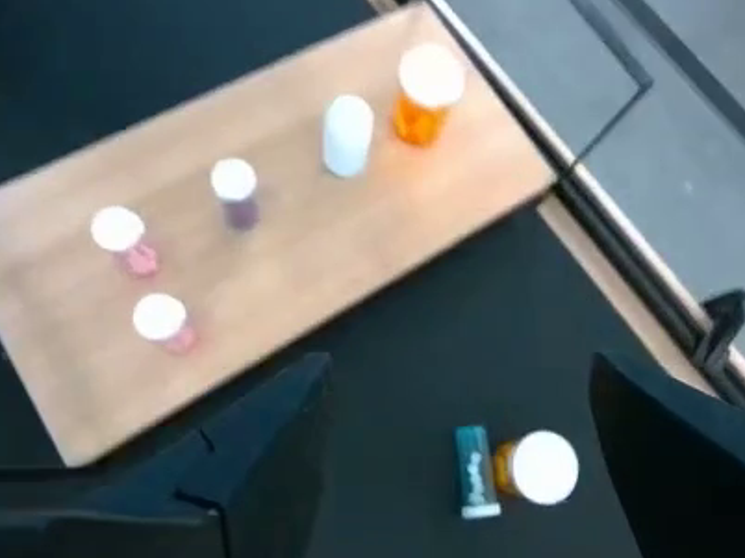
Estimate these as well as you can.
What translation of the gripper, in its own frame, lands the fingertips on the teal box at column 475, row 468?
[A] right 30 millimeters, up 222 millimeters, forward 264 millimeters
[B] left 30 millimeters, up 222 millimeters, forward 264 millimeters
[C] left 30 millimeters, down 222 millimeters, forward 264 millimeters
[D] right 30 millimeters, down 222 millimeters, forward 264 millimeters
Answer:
[D]
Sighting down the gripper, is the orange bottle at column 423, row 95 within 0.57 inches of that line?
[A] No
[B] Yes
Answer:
[A]
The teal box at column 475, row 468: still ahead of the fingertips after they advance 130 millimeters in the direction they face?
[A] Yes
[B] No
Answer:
[A]
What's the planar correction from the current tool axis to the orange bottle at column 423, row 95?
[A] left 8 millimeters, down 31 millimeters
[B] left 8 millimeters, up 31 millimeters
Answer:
[B]
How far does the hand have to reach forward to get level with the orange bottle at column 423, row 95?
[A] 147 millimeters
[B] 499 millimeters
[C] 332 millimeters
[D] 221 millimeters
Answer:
[C]
